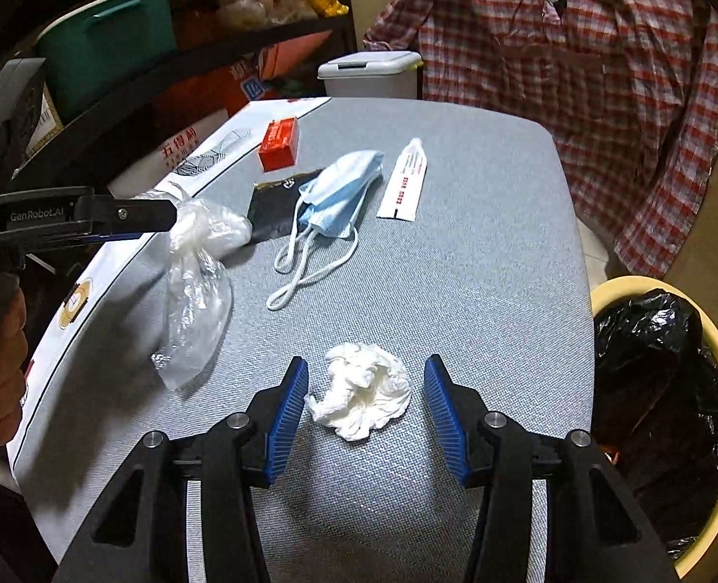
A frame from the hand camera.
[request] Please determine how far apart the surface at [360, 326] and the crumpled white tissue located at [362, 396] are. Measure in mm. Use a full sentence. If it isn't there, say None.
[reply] The actual distance between the surface at [360, 326] and the crumpled white tissue located at [362, 396] is close to 44 mm.
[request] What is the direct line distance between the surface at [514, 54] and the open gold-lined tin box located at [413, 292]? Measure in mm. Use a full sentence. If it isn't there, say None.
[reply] None
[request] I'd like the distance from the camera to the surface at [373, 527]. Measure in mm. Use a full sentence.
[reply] The camera sees the surface at [373, 527] at a depth of 99 mm.
